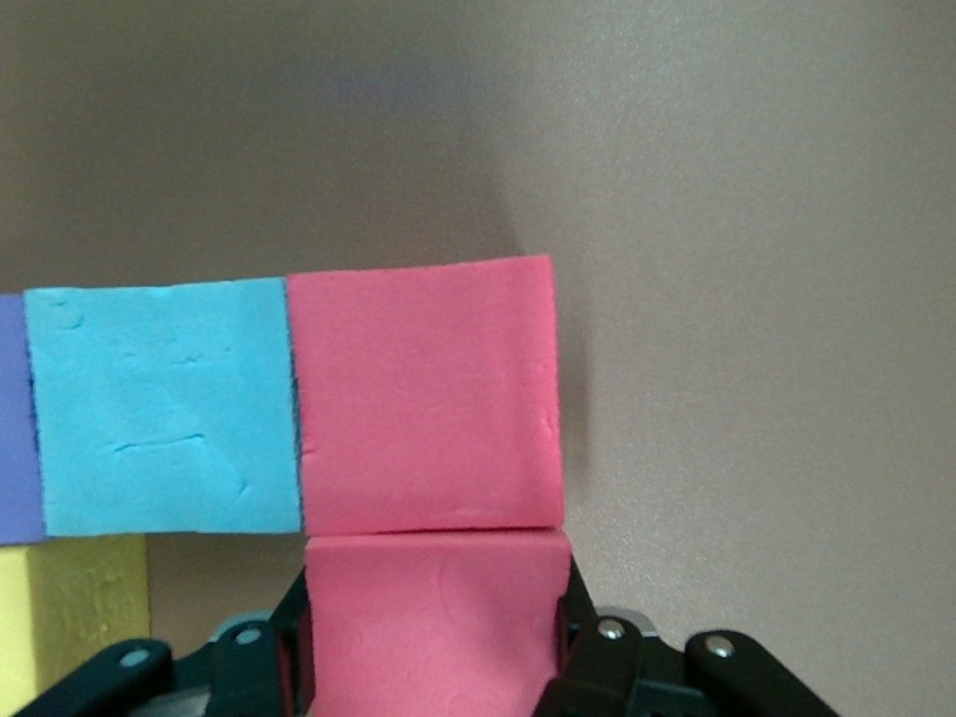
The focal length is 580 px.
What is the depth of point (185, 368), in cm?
12.9
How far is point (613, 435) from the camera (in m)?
0.19
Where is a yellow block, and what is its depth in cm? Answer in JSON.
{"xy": [75, 593], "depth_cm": 15.5}
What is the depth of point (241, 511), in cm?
13.0
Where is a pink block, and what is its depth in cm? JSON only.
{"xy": [426, 366], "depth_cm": 12.8}
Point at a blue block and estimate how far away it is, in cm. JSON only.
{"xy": [165, 384], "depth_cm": 12.9}
